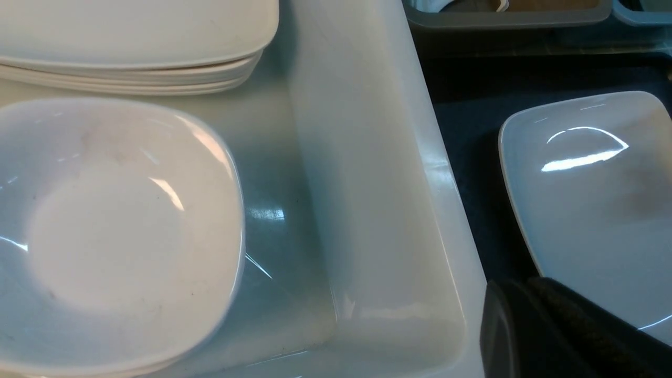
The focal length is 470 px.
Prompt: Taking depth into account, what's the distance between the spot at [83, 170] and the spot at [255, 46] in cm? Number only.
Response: 13.9

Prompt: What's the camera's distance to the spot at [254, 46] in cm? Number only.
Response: 32.0

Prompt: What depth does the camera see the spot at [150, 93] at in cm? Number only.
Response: 33.1

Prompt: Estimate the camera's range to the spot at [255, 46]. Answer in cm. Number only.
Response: 32.0

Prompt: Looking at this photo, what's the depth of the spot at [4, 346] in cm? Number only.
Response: 18.9

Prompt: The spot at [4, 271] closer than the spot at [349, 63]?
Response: Yes.

